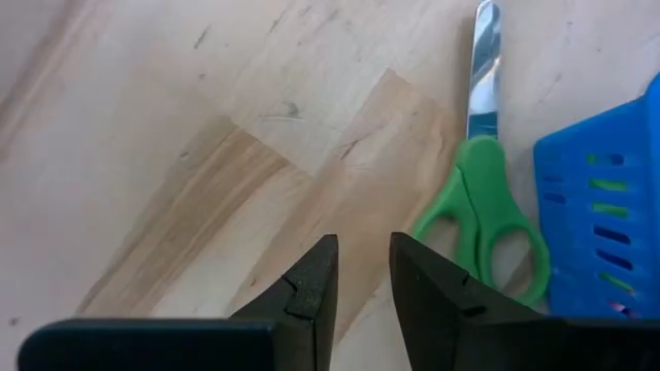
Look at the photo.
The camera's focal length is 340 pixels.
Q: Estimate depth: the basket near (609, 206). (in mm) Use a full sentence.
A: From where the picture was taken, the basket near (609, 206) is about 90 millimetres away.
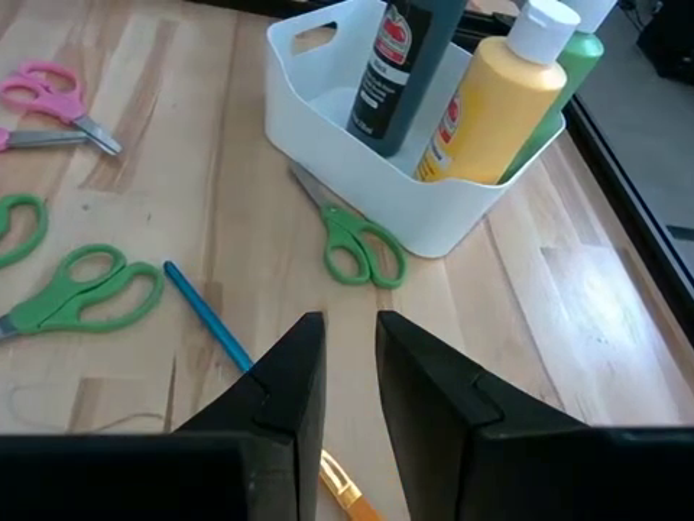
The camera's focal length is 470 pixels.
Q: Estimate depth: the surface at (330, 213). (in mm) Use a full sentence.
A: From where the picture was taken, the surface at (330, 213) is about 335 millimetres away.
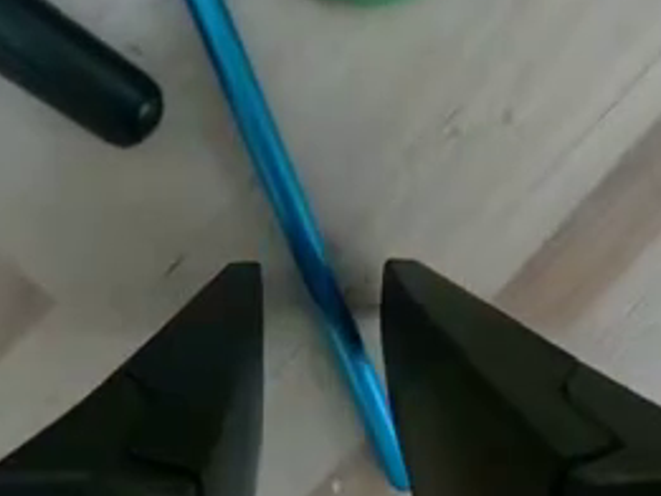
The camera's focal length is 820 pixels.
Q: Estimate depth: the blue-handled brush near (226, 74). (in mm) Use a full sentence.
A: From where the picture was taken, the blue-handled brush near (226, 74) is about 101 millimetres away.
